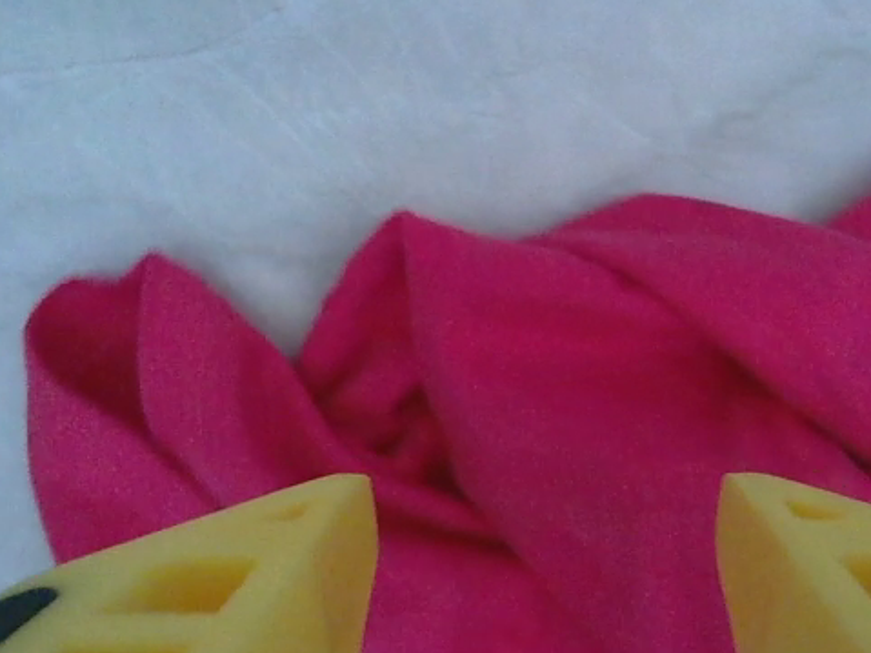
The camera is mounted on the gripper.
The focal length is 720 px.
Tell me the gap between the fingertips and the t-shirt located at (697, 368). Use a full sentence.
The separation between the fingertips and the t-shirt located at (697, 368) measures 84 mm.
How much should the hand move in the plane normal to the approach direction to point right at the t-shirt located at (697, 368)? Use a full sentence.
In the end effector's frame, pointing the fingers straight at the t-shirt located at (697, 368) calls for a shift of 36 mm right and 28 mm down.
